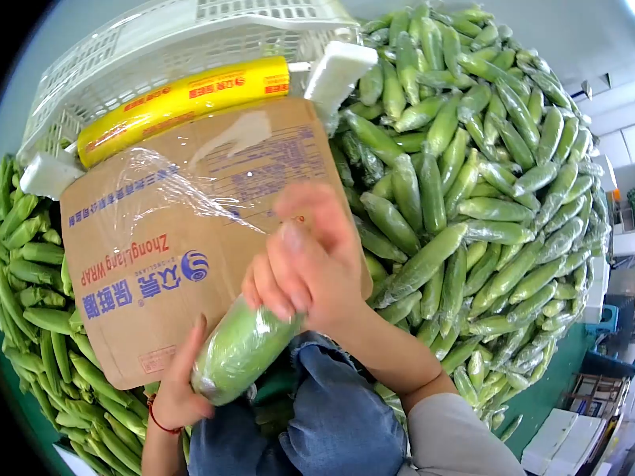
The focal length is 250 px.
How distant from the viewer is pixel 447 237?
51.0 centimetres

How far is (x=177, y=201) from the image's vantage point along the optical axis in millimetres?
293

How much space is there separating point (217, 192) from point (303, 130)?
158 millimetres

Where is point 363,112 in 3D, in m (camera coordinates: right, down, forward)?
(0.108, -0.316, 0.549)

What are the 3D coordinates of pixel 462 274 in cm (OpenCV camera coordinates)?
(37.3, 9.6, 55.4)

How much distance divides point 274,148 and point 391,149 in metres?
0.33

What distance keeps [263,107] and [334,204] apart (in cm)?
27.0

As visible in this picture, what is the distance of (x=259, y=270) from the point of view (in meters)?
0.16

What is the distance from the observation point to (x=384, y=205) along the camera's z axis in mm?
514

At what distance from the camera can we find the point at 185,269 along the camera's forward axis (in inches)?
11.51

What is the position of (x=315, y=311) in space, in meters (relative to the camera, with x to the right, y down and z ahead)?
(-0.002, 0.048, 0.156)

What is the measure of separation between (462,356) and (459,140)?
2.018 ft

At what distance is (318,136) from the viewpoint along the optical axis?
1.164ft

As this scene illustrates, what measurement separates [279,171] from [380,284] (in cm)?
37.6

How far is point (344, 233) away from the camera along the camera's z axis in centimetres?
16.3

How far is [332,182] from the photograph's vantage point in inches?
14.02

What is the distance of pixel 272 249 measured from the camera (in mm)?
155

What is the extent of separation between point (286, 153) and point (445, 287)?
1.684ft
